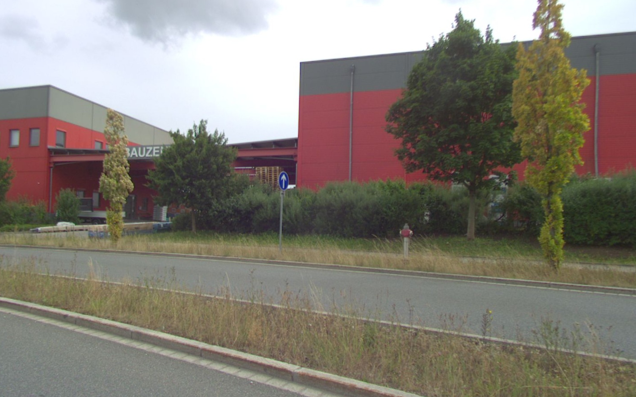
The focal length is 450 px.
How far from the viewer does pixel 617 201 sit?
16.2 m

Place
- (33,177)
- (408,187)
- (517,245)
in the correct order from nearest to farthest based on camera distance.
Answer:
(517,245), (408,187), (33,177)

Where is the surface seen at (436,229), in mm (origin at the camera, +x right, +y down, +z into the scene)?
(5496, 1411, 21658)

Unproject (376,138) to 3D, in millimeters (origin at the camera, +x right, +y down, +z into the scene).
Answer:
(3717, -3810, 29762)

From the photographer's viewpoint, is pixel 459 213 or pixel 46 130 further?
pixel 46 130

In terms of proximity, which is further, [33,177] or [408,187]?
[33,177]

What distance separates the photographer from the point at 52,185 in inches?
1420

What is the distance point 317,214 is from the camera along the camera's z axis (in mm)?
21996

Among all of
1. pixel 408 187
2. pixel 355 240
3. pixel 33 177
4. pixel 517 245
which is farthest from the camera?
pixel 33 177

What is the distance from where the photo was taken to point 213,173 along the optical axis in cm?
2402

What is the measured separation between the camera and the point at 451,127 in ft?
55.9

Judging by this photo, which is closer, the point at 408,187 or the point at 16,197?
the point at 408,187

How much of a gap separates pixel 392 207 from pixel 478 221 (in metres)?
3.57

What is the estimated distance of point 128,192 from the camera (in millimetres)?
17962

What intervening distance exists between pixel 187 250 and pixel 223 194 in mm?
11307

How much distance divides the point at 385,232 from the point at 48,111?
31.1 metres

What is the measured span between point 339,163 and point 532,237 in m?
13.6

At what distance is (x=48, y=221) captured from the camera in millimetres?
32746

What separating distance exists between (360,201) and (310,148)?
1060 centimetres

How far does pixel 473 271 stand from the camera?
1022 cm

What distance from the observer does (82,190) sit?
3943 cm

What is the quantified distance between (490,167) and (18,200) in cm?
3391

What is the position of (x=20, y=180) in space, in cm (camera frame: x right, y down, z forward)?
(-2551, -156, 3570)
